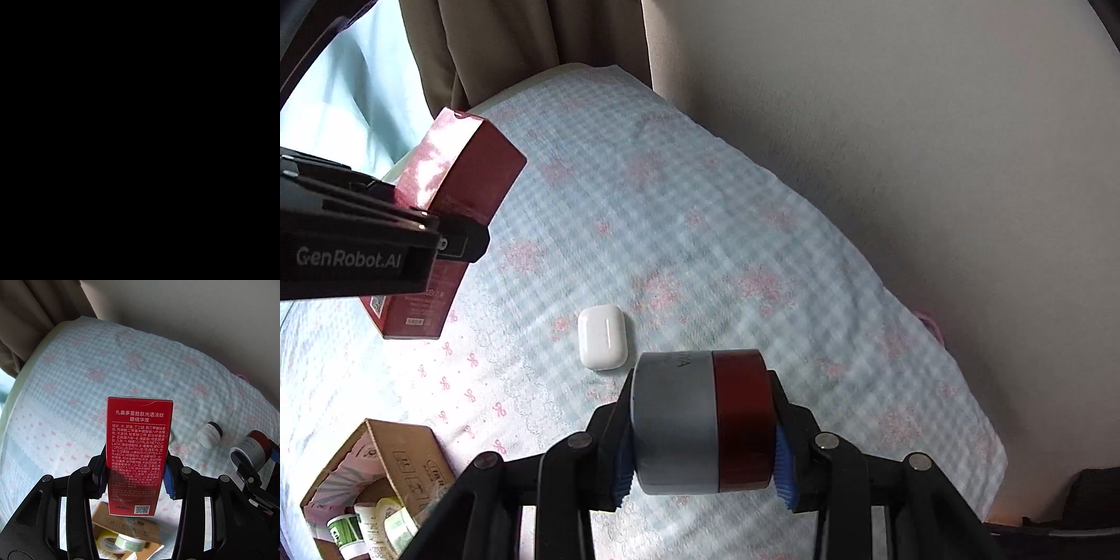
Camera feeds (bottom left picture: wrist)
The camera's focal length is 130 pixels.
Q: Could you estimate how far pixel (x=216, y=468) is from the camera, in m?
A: It's roughly 0.294 m from the lens.
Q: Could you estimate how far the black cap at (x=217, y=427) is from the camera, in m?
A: It's roughly 0.269 m from the lens.
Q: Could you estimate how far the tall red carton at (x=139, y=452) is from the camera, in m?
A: It's roughly 0.086 m from the lens.
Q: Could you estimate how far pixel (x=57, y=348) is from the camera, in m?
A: It's roughly 0.341 m from the lens.
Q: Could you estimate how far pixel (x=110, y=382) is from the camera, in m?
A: It's roughly 0.327 m from the lens.
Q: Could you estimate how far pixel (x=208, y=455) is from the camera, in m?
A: It's roughly 0.302 m from the lens.
